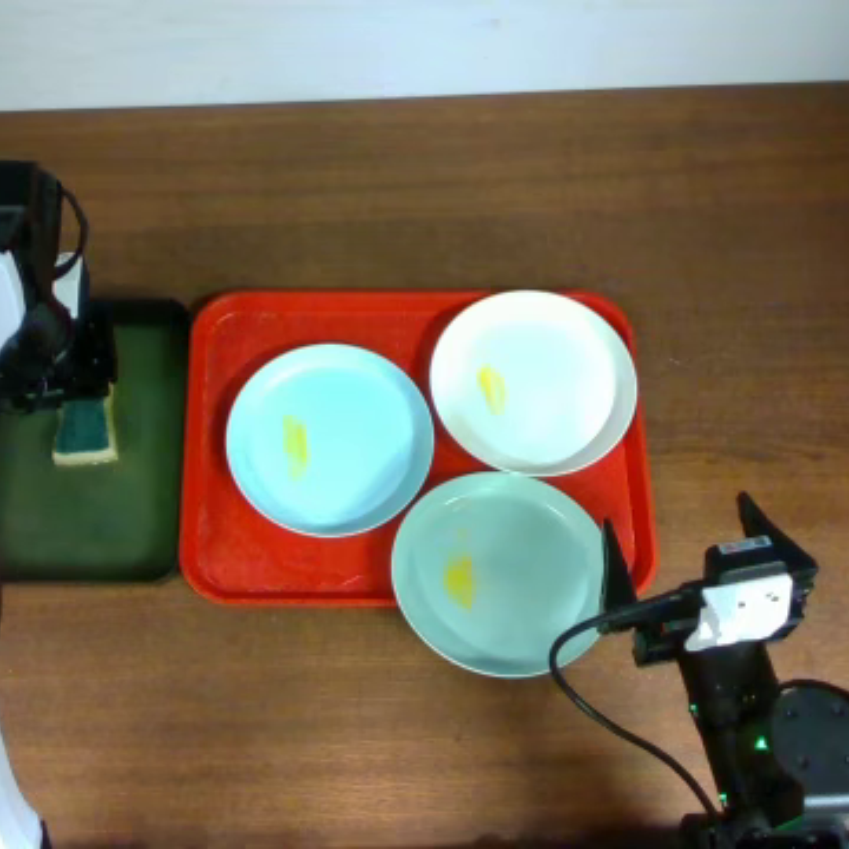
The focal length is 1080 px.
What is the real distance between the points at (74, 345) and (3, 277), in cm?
17.8
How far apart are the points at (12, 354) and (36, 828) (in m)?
0.325
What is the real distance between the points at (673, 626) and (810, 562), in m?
0.101
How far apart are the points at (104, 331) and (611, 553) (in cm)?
41.7
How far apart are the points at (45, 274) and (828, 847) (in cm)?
60.4
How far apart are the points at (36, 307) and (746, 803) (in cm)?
56.2
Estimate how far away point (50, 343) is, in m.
0.786
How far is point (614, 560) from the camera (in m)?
0.737
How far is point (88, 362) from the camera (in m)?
0.838
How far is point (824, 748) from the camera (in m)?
0.595
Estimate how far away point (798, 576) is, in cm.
71.6
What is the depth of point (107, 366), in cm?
83.6
